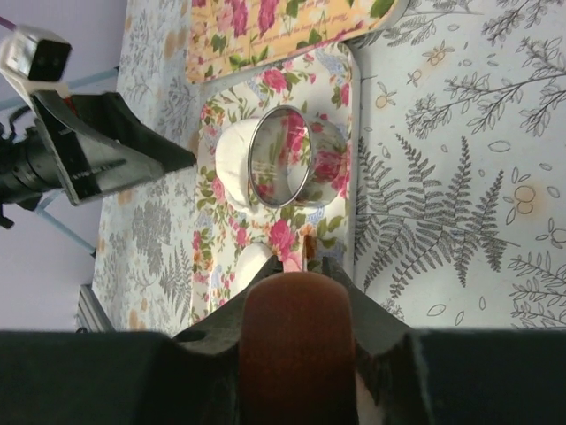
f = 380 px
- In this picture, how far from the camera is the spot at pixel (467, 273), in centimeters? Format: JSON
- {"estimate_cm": 19.2}
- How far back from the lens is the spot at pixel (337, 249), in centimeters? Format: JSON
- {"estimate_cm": 26.0}
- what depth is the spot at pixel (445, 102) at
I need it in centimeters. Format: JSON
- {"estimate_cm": 20.7}
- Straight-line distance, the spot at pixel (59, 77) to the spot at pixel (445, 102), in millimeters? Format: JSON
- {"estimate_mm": 371}
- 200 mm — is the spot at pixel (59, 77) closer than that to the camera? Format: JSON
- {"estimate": false}
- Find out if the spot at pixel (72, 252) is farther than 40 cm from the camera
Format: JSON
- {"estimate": true}
